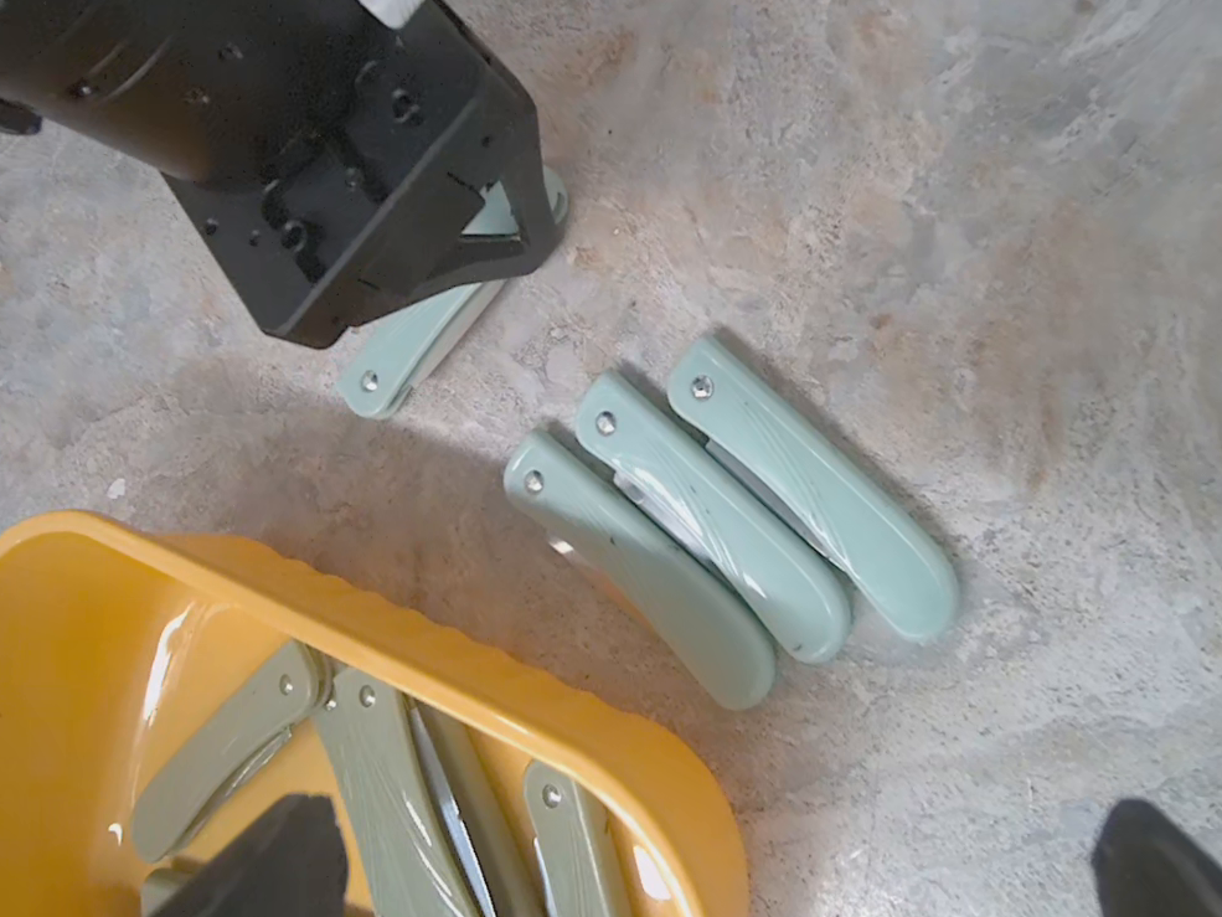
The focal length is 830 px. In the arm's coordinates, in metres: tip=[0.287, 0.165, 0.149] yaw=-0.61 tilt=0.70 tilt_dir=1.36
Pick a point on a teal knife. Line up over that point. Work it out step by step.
Teal knife: pixel (385, 376)
Going straight down, the gripper lands at: (876, 639)
Error right in the picture: about -0.161 m
Error up in the picture: about 0.072 m
Picture right, in the arm's axes = (cos(yaw), sin(yaw)) = (cos(-0.61), sin(-0.61)) = (0.820, -0.573)
Picture up, in the arm's axes = (-sin(yaw), cos(yaw)) = (0.573, 0.820)
Move = error right * picture right + error up * picture up = -0.161 * (0.820, -0.573) + 0.072 * (0.573, 0.820) = (-0.091, 0.151) m
Target = tip + move = (0.287, 0.165) + (-0.091, 0.151) = (0.196, 0.316) m
Distance to move = sqrt((-0.091)^2 + 0.151^2) = 0.176 m
Already lined up (within 0.02 m)? 0.176 >= 0.02, so no
